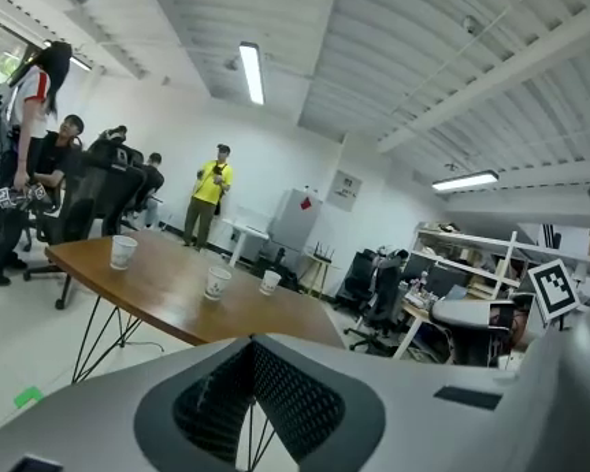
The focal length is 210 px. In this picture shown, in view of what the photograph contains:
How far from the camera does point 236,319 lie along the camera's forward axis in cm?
57.5

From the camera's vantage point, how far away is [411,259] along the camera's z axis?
381.9 cm

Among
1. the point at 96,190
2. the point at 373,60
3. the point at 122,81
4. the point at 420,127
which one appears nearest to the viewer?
the point at 96,190

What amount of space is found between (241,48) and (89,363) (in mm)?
2802

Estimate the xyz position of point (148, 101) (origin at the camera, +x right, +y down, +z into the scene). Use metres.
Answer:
(-2.827, -2.747, 3.005)

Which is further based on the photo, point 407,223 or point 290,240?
point 407,223

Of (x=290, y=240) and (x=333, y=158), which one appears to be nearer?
(x=290, y=240)

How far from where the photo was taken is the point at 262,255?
2781mm

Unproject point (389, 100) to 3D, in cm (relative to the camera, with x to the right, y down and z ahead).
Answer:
(128.5, -171.0, 234.2)

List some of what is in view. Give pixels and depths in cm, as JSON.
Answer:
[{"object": "cups", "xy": [216, 283], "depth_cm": 59.8}]

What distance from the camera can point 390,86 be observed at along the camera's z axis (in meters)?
2.08

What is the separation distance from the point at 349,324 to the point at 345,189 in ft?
7.26

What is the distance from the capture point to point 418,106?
2.22 m

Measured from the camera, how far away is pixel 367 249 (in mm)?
3778

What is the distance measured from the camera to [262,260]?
8.788 ft

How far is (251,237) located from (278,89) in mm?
2509

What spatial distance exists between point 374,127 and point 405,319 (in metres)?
2.87

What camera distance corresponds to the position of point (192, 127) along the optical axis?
3232mm
